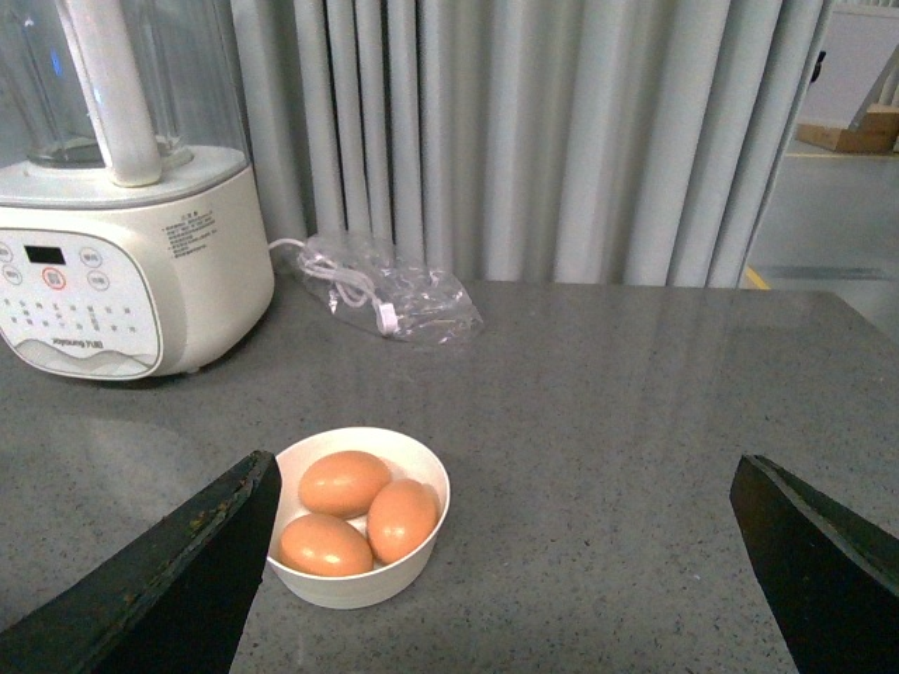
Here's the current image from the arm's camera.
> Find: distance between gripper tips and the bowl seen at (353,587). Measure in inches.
9 in.
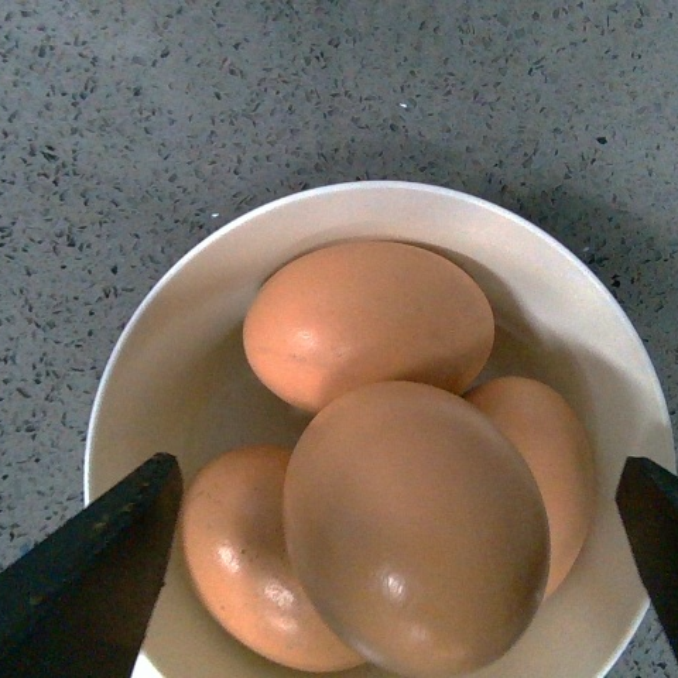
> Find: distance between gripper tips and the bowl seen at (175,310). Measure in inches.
2 in.
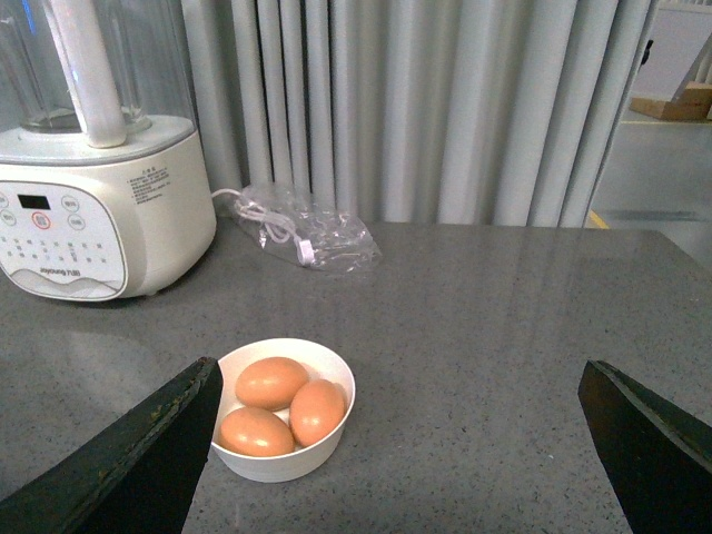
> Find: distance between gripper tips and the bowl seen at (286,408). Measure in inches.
11 in.
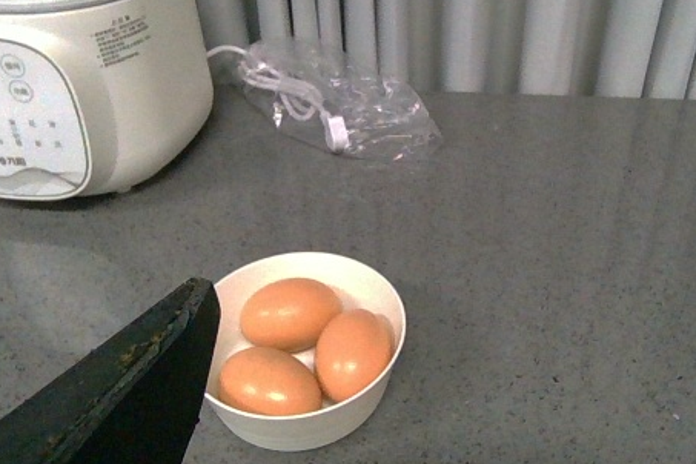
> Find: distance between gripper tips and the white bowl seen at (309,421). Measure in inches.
9 in.
